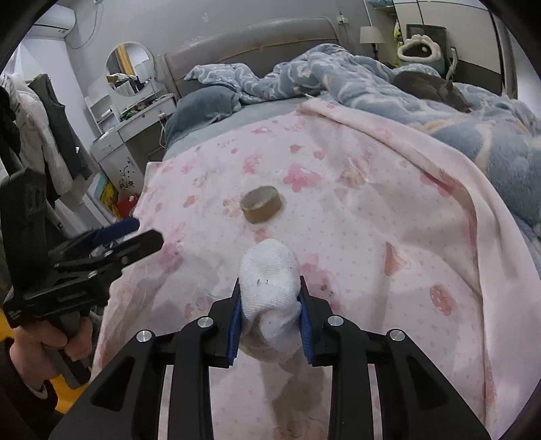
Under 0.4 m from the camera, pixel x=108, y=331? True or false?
True
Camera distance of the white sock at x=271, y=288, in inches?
3.7 in
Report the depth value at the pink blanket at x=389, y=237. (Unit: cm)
16.8 cm
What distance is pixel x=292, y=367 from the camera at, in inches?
4.7 in
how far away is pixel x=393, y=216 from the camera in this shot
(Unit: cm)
17.8 cm
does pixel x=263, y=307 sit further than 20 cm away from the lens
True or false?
False
